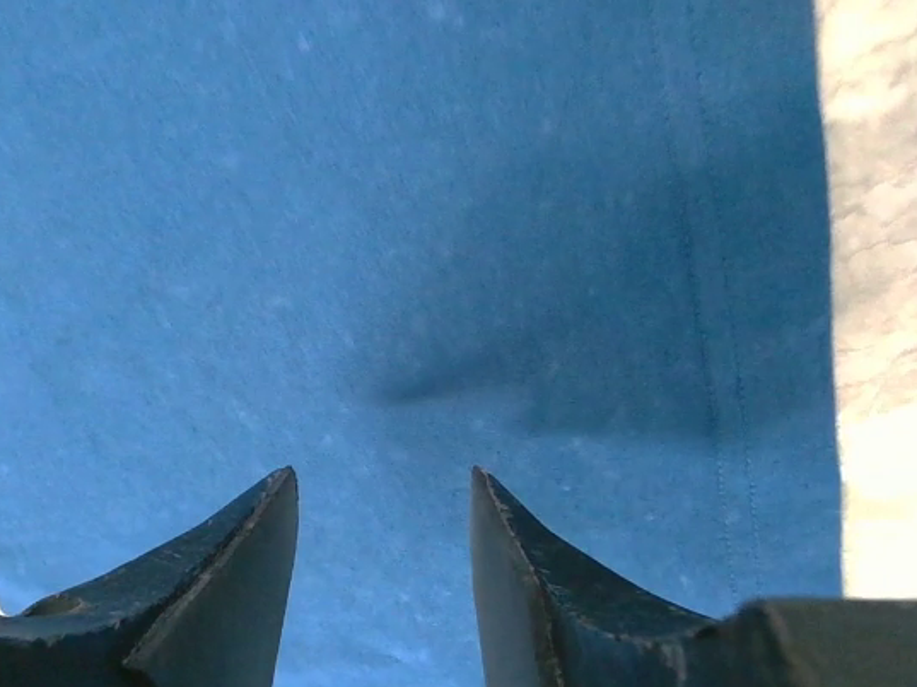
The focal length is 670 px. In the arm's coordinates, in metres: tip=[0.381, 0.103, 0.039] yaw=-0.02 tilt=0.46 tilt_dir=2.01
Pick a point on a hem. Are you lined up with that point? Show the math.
Hem: pixel (716, 342)
Going straight down, the gripper lands at: (408, 430)
Offset right in the image ≈ 0.069 m
Offset up in the image ≈ 0.030 m
Image right, in the arm's axes = (cos(yaw), sin(yaw)) = (cos(-0.02), sin(-0.02)) = (1.000, -0.020)
Image up, in the arm's axes = (-sin(yaw), cos(yaw)) = (0.020, 1.000)
Move = offset right · image right + offset up · image up = 0.069 · (1.000, -0.020) + 0.030 · (0.020, 1.000) = (0.070, 0.029) m
New position = tip + move = (0.381, 0.103) + (0.070, 0.029) = (0.451, 0.132) m
Distance to move = √(0.070² + 0.029²) = 0.076 m
Lined up (within 0.02 m)? 0.076 ≥ 0.02, so no
